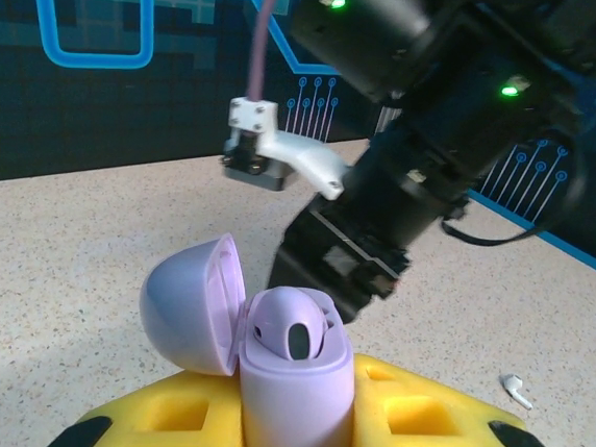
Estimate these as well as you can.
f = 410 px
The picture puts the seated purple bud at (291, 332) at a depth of seven centimetres.
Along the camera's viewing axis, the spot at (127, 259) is forty-four centimetres out.
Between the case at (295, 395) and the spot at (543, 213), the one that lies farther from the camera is the spot at (543, 213).
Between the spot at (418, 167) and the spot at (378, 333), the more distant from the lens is the spot at (378, 333).
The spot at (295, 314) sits seven centimetres from the camera.
